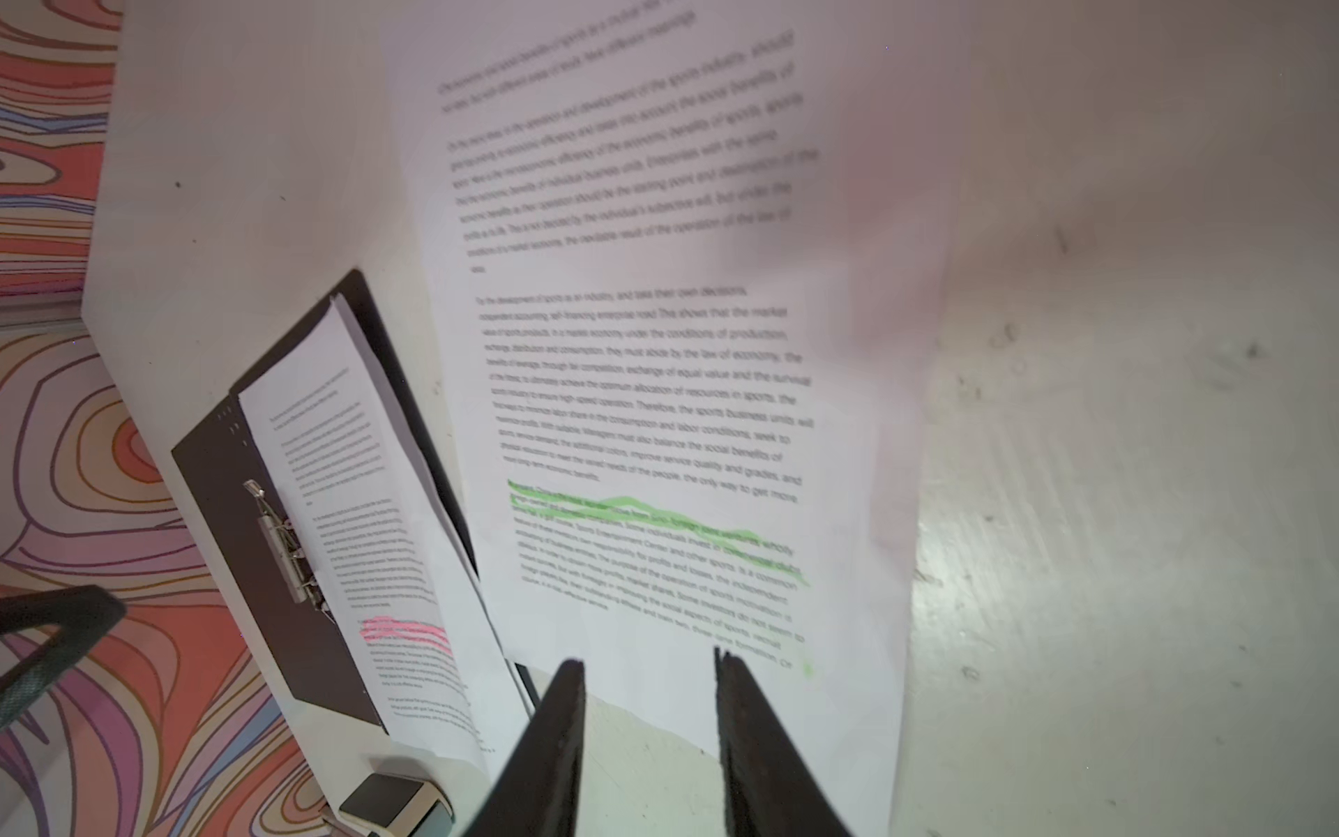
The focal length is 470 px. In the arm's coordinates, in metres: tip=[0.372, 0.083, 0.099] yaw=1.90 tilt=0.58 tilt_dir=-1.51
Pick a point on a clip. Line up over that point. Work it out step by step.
Clip: at (286, 543)
Where the gripper would land: (770, 502)
Error right in the picture ≈ -0.392 m
Error up in the picture ≈ -0.138 m
Picture right, in the arm's axes = (cos(yaw), sin(yaw)) = (cos(1.90), sin(1.90)) = (-0.323, 0.946)
Picture up, in the arm's axes = (-sin(yaw), cos(yaw)) = (-0.946, -0.323)
Move = error right × picture right + error up × picture up = -0.392 × (-0.323, 0.946) + (-0.138) × (-0.946, -0.323) = (0.257, -0.326) m
Goal = tip + move = (0.372, 0.083) + (0.257, -0.326) = (0.629, -0.243) m
Length of the move = √(0.257² + (-0.326)²) = 0.415 m
Lined up already (within 0.02 m)? 0.415 ≥ 0.02, so no
